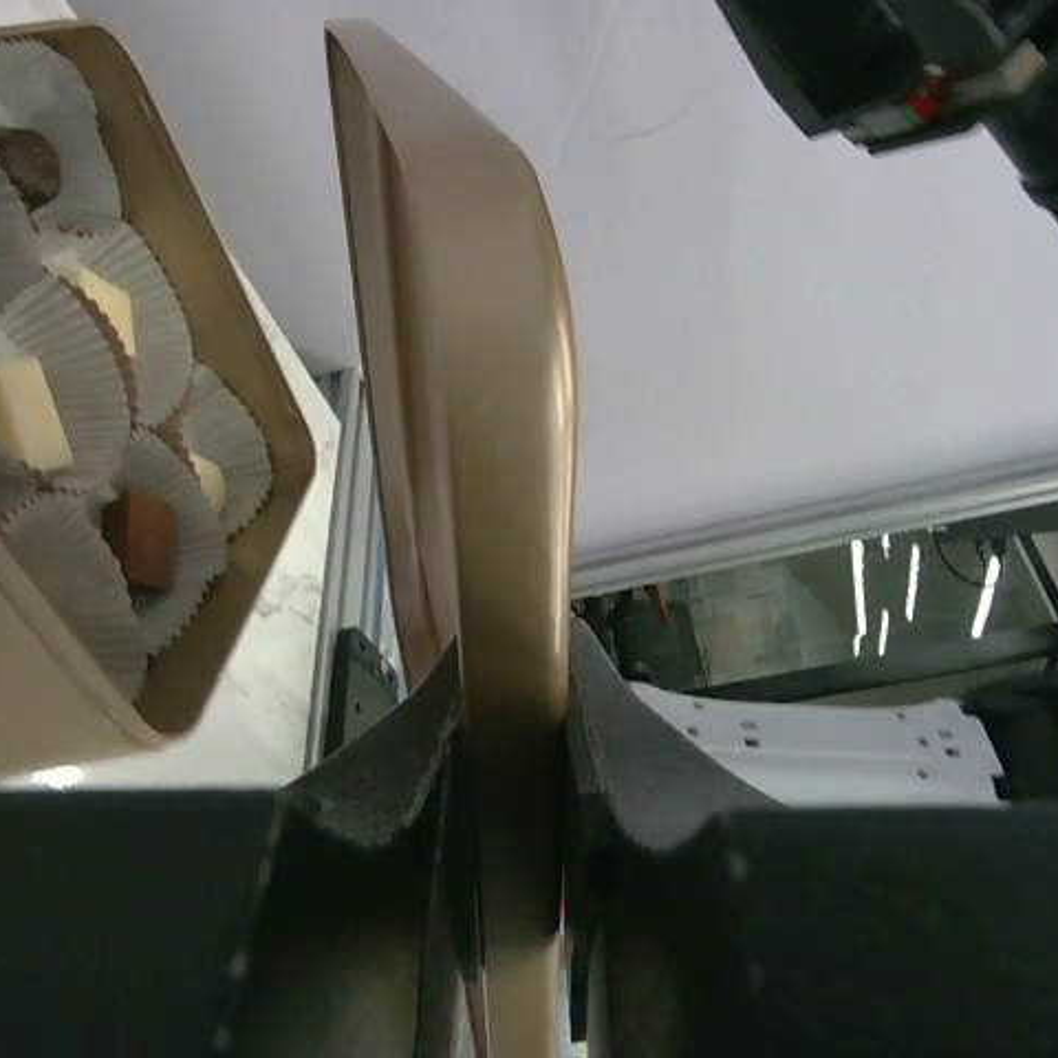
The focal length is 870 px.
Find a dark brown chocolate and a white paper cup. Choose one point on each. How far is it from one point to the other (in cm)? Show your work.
Dark brown chocolate: at (137, 519), depth ~ 31.3 cm
White paper cup: at (1, 87), depth ~ 28.6 cm
Gap across the image ~ 14.9 cm
Depth gap = 31.3 - 28.6 = 2.7 cm
Straight-line distance = sqrt(gap across the image**2 + depth gap**2) = sqrt(14.9**2 + 2.7**2) = 15.1 cm
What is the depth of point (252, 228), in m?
0.529
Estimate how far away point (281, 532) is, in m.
0.342
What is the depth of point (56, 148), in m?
0.312
